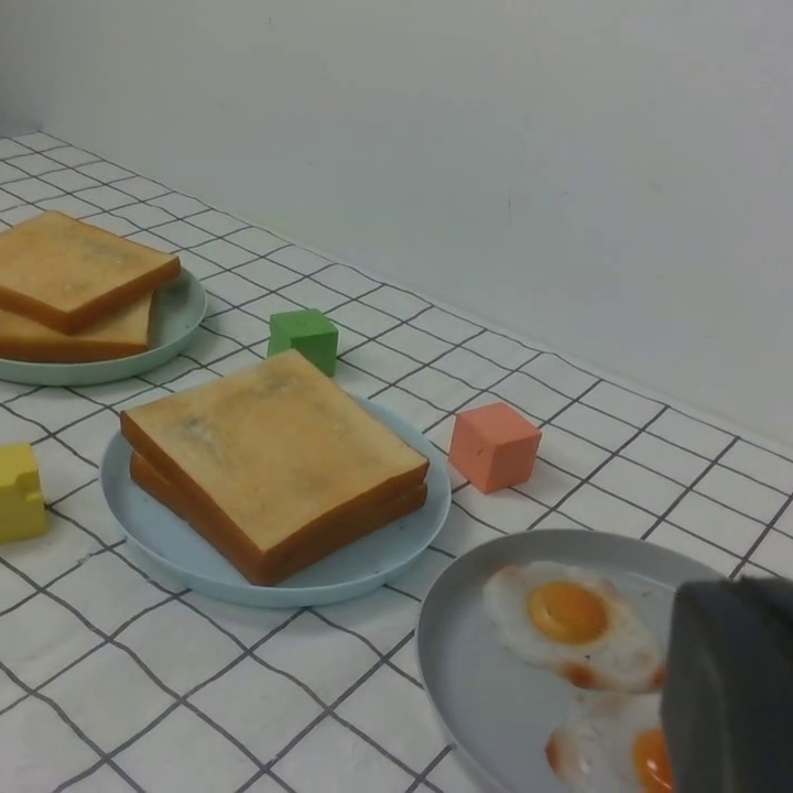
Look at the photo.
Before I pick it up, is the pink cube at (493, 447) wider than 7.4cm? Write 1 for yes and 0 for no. 0
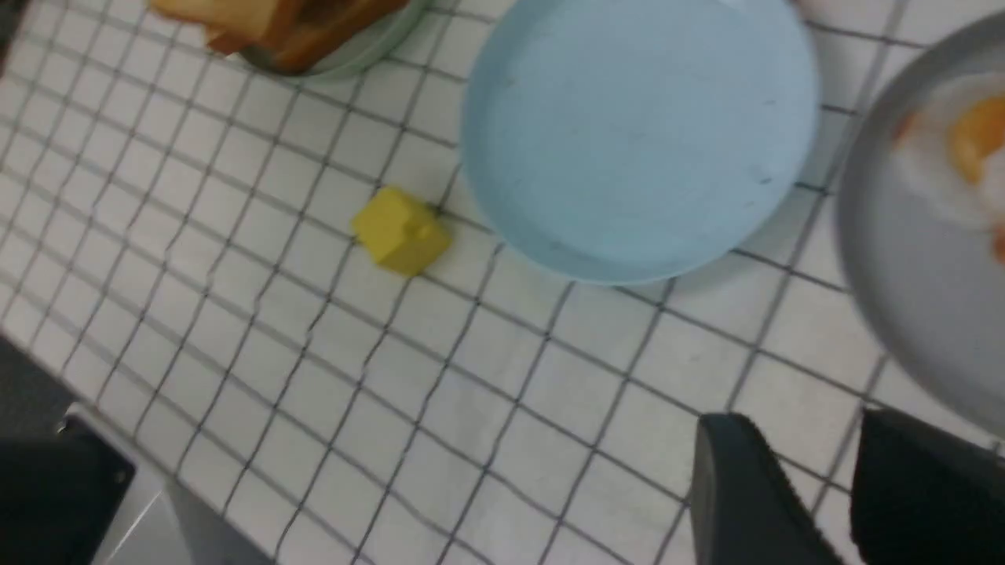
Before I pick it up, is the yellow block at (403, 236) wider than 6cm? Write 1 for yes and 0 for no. 0
